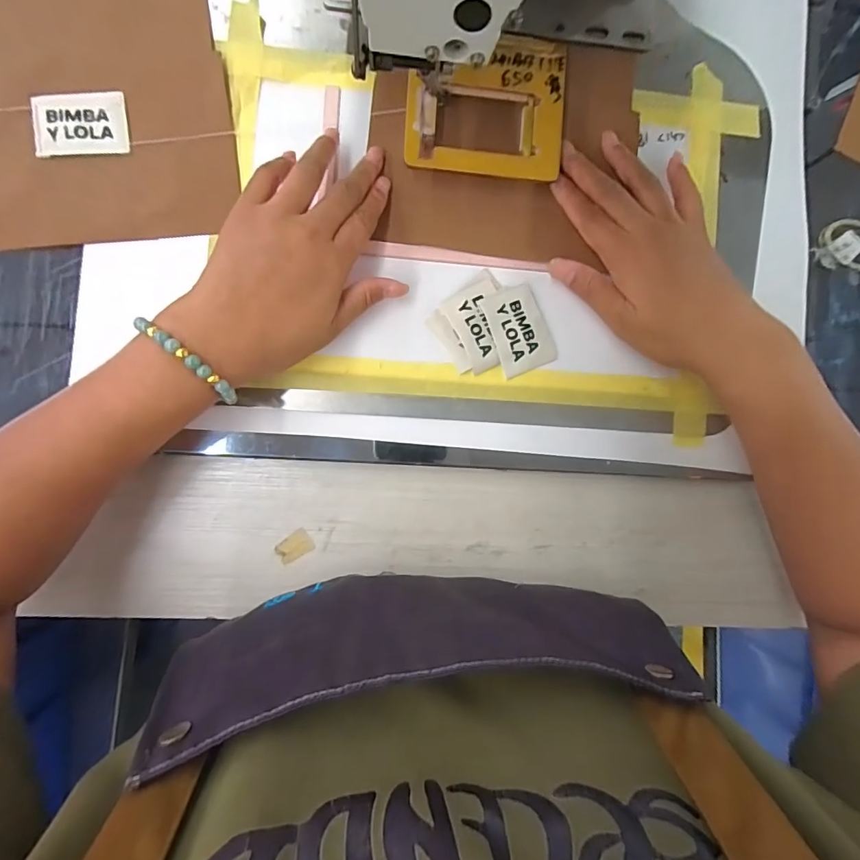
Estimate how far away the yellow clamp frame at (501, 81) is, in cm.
31.1
